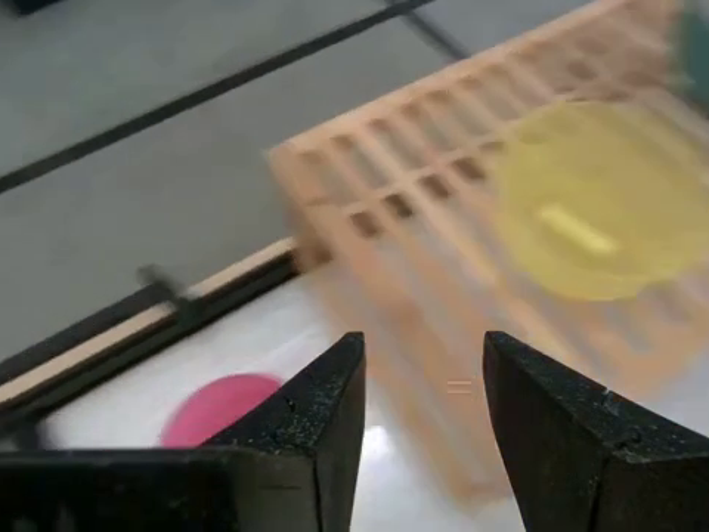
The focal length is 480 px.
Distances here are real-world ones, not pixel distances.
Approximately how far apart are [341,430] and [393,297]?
189 mm

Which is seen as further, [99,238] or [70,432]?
[99,238]

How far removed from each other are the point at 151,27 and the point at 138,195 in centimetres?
88.5

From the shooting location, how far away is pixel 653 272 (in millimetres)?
273

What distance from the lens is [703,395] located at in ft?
1.32

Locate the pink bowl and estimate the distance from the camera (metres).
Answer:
(223, 410), 0.375 metres

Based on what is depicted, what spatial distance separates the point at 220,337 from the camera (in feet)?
1.46

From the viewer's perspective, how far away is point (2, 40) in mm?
2023

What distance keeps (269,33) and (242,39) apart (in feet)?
0.36

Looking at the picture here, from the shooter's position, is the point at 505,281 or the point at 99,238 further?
the point at 99,238

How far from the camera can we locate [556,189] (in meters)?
0.30

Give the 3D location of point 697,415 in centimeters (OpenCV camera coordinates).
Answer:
(29.8, 13.0, 39.4)

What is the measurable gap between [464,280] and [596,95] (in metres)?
0.19

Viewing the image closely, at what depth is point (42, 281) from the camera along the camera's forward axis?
145.2 cm

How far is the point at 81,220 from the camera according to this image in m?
1.56

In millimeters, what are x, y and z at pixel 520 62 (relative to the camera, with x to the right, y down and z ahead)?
(129, -157, 363)

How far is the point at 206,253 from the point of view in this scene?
1469mm

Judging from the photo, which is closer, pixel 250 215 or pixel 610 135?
pixel 610 135
